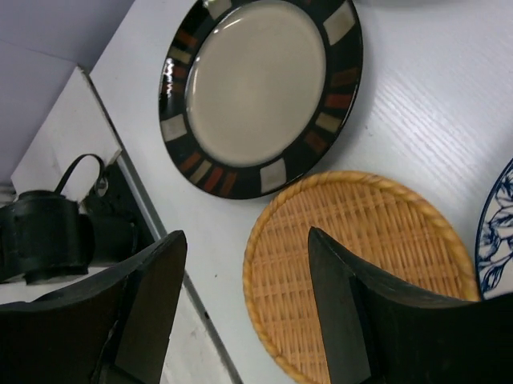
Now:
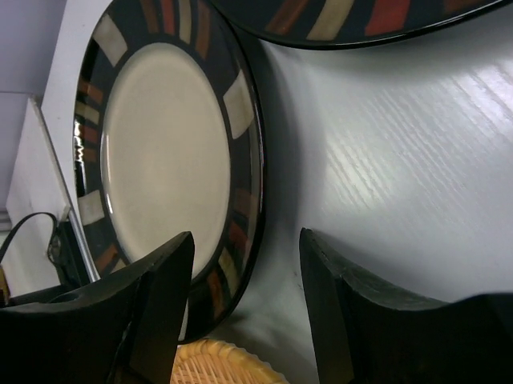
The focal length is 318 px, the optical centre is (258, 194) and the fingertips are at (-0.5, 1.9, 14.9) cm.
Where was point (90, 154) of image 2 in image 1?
[177, 87]
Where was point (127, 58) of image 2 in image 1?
[229, 13]
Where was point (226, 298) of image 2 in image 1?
[328, 138]
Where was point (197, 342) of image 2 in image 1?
[296, 182]
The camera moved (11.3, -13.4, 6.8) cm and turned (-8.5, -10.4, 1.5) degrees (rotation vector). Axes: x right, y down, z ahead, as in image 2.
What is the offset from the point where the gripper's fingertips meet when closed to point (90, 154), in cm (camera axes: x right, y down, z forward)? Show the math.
Same point in image 1: (177, 87)
Lens distortion: small
Without the rotation = (177, 87) rotated by (8.5, 10.4, -1.5) degrees = (230, 37)
Shift in x = 230 − 90 = 140 px
Pixels from centre = 230 − 258 = -28 px
Depth = (focal length × move right − pixels from centre × move ahead) ÷ shift = (318 × 11.3 − (-28) × 6.8) ÷ 140 = (3593.4 − (-190.4)) ÷ 140 = 3783.8 ÷ 140 = 27.0 cm
Right of the camera = (x − centre x) × depth ÷ focal length = (90 − 258) × 27.0 ÷ 318 = -14.3 cm
Down from the camera = (y − centre y) × depth ÷ focal length = (154 − 194) × 27.0 ÷ 318 = -3.4 cm
From the fingertips = (right, down, depth) − fingertips = (-14.3, -3.4, 27.0) − (-0.5, 1.9, 14.9) = (-13.8, -5.3, 12.1) cm
Is that point where the fingertips would close? no
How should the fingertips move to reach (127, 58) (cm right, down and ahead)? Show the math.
Same point in image 1: (229, 13)
Lens distortion: small
Without the rotation = (229, 13) rotated by (8.5, 10.4, -1.5) degrees = (281, -55)
Shift in x = 281 − 127 = 154 px
Pixels from centre = 281 − 258 = 23 px
Depth = (focal length × move right − pixels from centre × move ahead) ÷ shift = (318 × 11.3 − 23 × 6.8) ÷ 154 = (3593.4 − 156.4) ÷ 154 = 3437 ÷ 154 = 22.3 cm
Right of the camera = (x − centre x) × depth ÷ focal length = (127 − 258) × 22.3 ÷ 318 = -9.2 cm
Down from the camera = (y − centre y) × depth ÷ focal length = (58 − 194) × 22.3 ÷ 318 = -9.5 cm
From the fingertips = (right, down, depth) − fingertips = (-9.2, -9.5, 22.3) − (-0.5, 1.9, 14.9) = (-8.7, -11.4, 7.4) cm
Is that point where the fingertips would close? no
